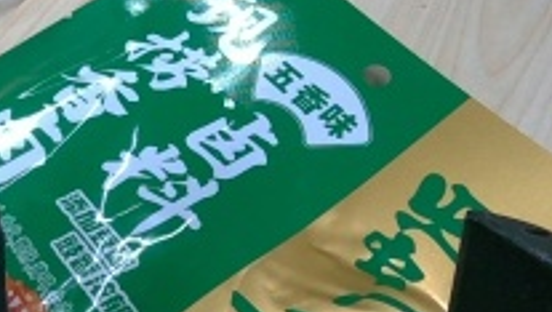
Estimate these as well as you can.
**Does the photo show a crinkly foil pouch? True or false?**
true

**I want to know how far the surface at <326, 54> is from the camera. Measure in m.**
0.180 meters

